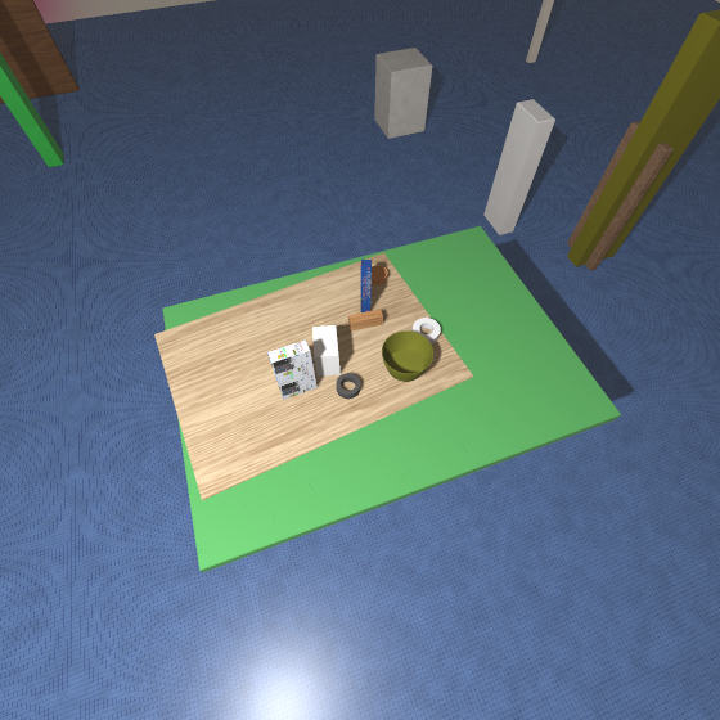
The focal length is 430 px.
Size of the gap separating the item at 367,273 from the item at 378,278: 1.5 cm
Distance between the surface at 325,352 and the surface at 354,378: 8.5 cm
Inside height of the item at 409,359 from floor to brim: 5.2 cm
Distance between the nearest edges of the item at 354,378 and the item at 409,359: 6.1 cm
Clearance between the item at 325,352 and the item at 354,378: 1.2 cm
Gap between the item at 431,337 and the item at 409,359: 2.3 cm
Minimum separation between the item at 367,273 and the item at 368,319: 1.9 cm
